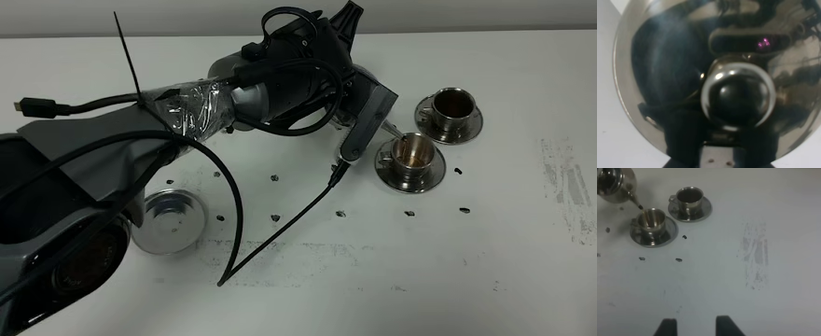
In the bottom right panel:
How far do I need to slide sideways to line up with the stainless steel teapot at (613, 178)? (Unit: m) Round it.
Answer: left by 0.10 metres
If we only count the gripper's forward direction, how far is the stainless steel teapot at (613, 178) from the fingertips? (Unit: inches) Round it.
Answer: about 13 inches
